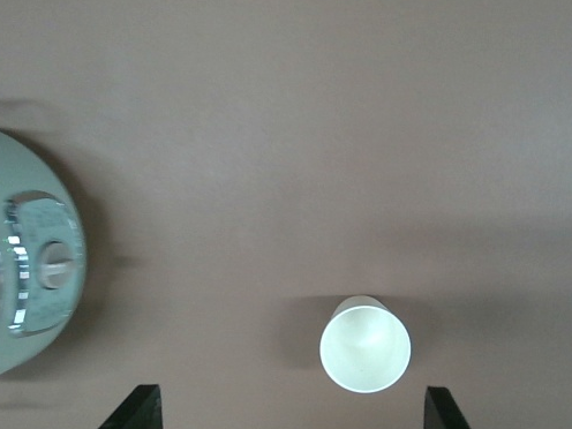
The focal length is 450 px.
Measure the point at column 554, row 22 to the point at column 147, row 414, straight line. Report lengths in m.
0.48 meters
what depth is the point at column 496, row 322 at
Report lengths in m.
0.44 meters
Let me know the depth of the point at column 147, row 414. Report lengths in m.
0.14 meters
Report the point-to-point distance between the point at column 81, row 383 and the point at column 359, row 273. Report lengths in m.
0.32 meters
Estimate depth: the point at column 111, row 323. Report lengths in m.
0.48 meters
How far is the point at column 81, row 383 from me, looking through this camera (m)?
0.48 meters
